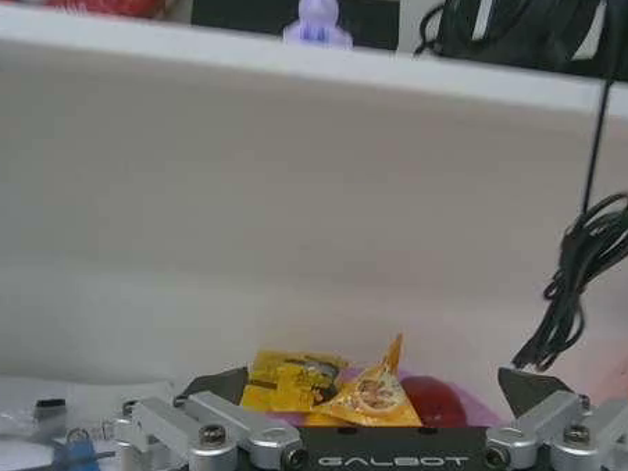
### I'd like the distance from the camera to the spot at pixel (292, 389). In cm, please. Number only.
47.3

### Checking: how far is the spot at pixel (331, 335) from my camera right now? In cm, please. Number only.
55.3

### Does the camera see the spot at pixel (453, 370) from a shorter distance than the spot at pixel (393, 74)? Return a boolean.
False

### Range to the spot at pixel (281, 284)? In cm, please. Number only.
54.5

### How much farther from the viewer is the spot at pixel (52, 202) than the spot at pixel (588, 113)? In cm, please. Number only.
22.8

### Say how far the spot at pixel (292, 389) is from the spot at pixel (453, 370). In cm, please. Number only.
18.8

